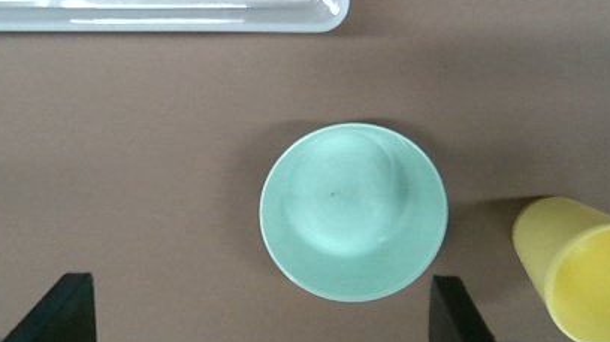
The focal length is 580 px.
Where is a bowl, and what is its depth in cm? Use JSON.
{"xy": [353, 209], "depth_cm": 41.6}
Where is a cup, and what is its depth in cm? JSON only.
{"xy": [598, 272], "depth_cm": 38.3}
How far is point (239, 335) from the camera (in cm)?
43.1
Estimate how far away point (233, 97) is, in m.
0.403
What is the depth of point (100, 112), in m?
0.405
